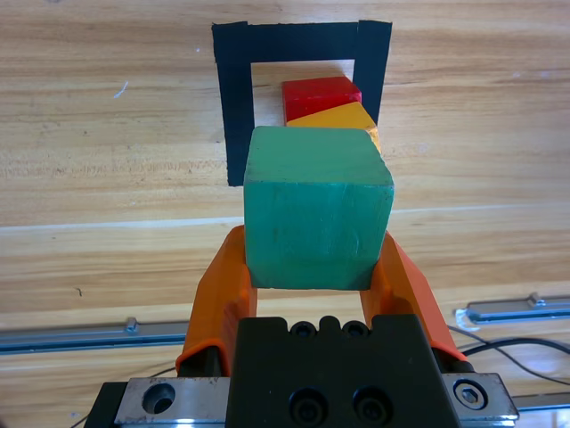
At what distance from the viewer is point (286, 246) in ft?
0.356

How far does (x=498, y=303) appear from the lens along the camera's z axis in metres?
0.345

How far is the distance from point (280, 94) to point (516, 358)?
1.356ft

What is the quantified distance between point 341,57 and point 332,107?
4.7cm

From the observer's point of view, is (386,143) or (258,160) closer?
(258,160)

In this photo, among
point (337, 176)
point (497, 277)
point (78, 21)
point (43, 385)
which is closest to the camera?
point (337, 176)

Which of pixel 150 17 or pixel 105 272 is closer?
pixel 150 17

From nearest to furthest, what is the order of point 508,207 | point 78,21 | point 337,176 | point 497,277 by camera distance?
point 337,176 < point 78,21 < point 508,207 < point 497,277

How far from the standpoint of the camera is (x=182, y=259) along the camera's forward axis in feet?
0.940

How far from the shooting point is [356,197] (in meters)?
0.099

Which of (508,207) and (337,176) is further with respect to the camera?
(508,207)

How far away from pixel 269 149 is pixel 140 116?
14.2 centimetres

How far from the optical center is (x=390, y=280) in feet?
0.342

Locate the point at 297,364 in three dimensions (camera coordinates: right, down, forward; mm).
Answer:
(3, 30, 70)

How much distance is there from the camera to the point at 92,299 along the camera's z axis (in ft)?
0.998

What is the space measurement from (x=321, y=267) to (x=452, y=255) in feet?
0.776

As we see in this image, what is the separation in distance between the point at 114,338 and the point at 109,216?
12.6 centimetres

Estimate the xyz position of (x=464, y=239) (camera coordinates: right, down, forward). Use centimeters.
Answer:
(15.3, 1.9, 29.7)

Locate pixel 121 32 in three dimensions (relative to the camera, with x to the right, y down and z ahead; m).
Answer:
(-0.090, -0.102, 0.193)

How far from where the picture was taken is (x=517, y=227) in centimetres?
29.3

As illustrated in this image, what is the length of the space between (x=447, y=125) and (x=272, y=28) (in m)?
0.132

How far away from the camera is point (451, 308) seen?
1.139 feet

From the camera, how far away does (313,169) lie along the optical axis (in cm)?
10.3
